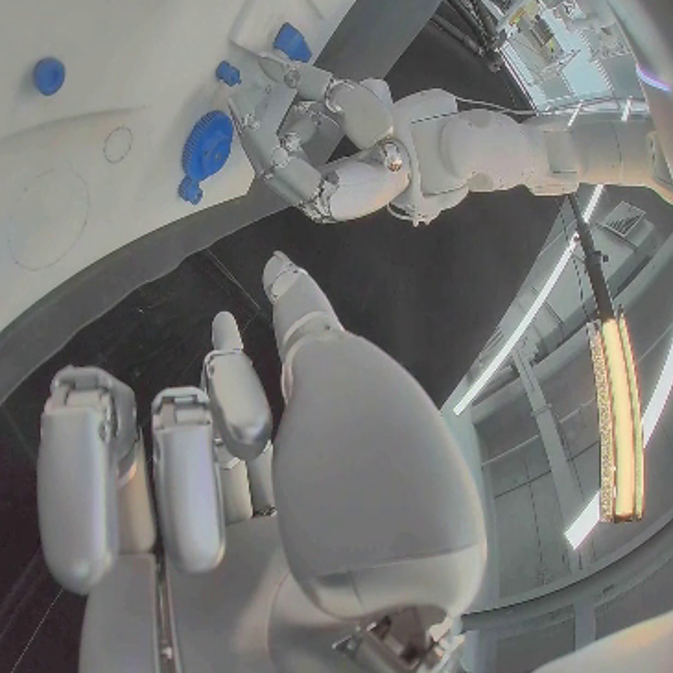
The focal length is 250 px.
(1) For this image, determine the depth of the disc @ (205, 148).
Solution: 7.3 inches.
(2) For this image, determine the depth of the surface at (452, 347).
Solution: 47.5 inches.
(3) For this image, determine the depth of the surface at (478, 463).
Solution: 97.5 inches.
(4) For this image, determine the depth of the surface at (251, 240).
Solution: 35.6 inches.
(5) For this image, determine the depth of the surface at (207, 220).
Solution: 12.4 inches.
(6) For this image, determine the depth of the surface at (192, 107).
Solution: 6.0 inches.
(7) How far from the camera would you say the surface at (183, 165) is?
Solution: 7.3 inches.
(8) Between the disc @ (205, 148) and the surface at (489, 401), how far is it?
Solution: 128.2 inches.
